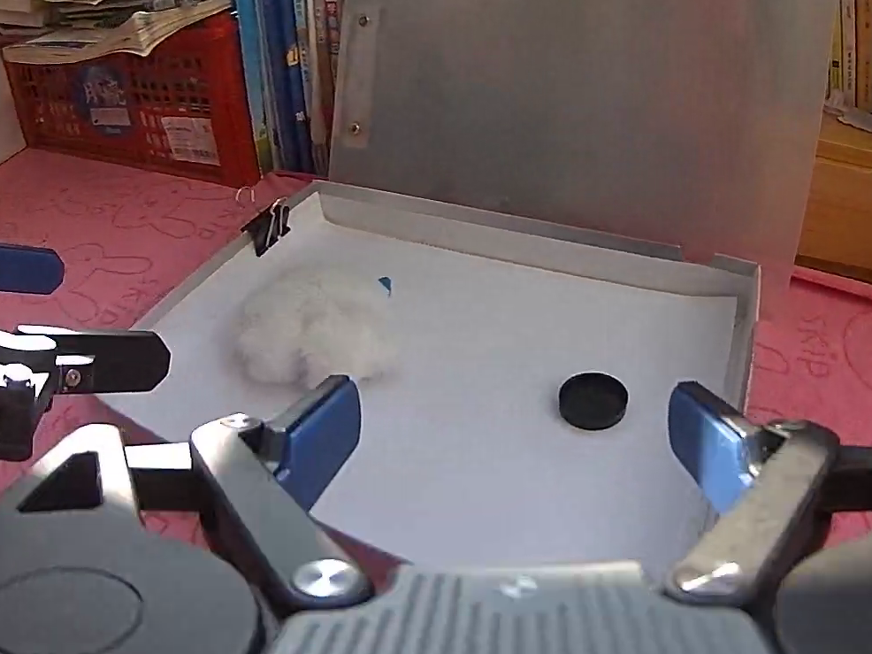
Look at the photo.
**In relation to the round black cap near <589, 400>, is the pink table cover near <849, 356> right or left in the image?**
right

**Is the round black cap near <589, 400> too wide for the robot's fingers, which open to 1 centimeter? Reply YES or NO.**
YES

